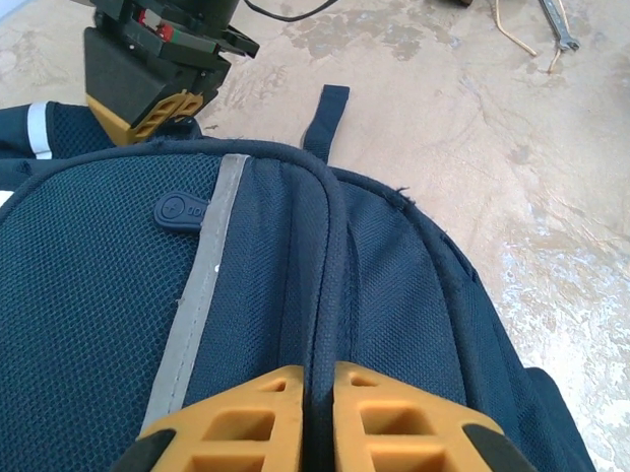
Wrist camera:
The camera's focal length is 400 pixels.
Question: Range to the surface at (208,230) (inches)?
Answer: Approximately 4.9 in.

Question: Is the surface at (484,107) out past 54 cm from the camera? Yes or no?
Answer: No.

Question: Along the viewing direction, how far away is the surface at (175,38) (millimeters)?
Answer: Approximately 197 mm.

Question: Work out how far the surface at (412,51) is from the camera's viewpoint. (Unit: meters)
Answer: Approximately 0.393 m.

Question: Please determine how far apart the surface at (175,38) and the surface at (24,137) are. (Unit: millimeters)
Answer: Approximately 129 mm.

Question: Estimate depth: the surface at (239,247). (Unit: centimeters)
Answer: Approximately 12.1 cm.

